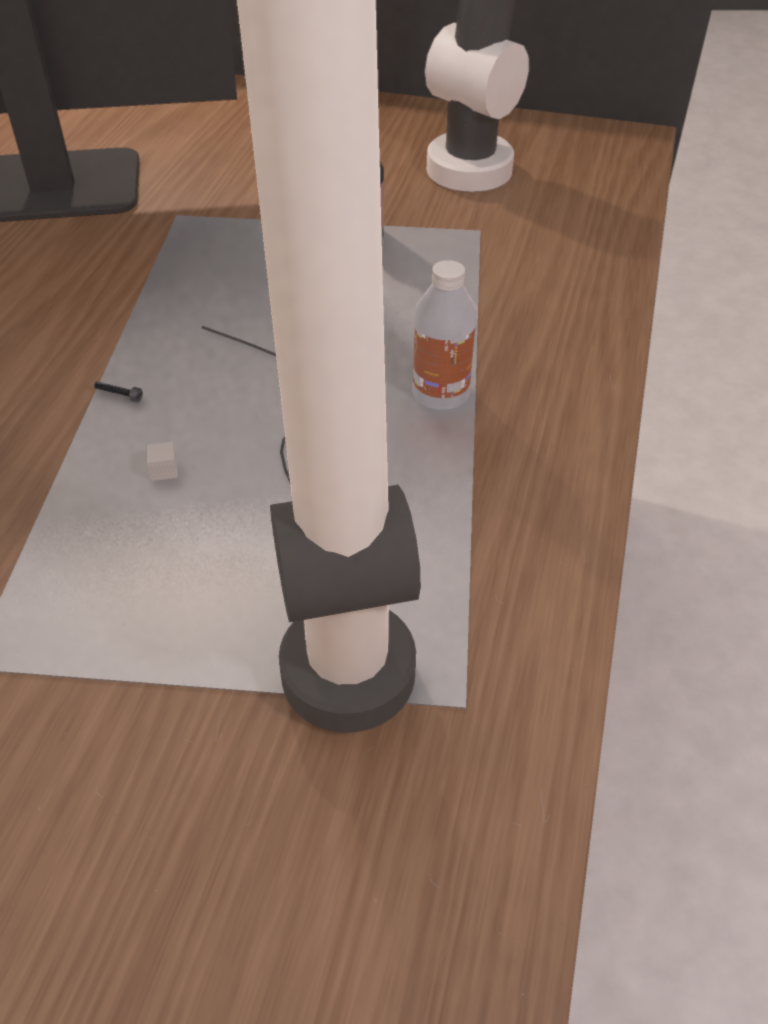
the bottle at (x=444, y=339) vs point (x=363, y=710), which is further away
the bottle at (x=444, y=339)
If I drew a straight line from the bottle at (x=444, y=339) to the bolt at (x=131, y=393), how long would it be?
~321 mm
Along the viewing direction, how far away is the bolt at (x=131, y=393)?
~948 mm
Depth check: which is nearer the camera, point (x=11, y=97) or point (x=684, y=75)?
point (x=11, y=97)
I need to know which of point (x=131, y=153) and point (x=361, y=252) is farther from the camera.
point (x=131, y=153)
Judging from the image, how far is point (x=131, y=153) from point (x=11, y=97)?
~195 mm
Where along the depth axis is point (x=439, y=223), counting from the camera?
~1206 mm
How far apart are point (x=684, y=75) and point (x=439, y=223) in real space, point to point?
~462 mm
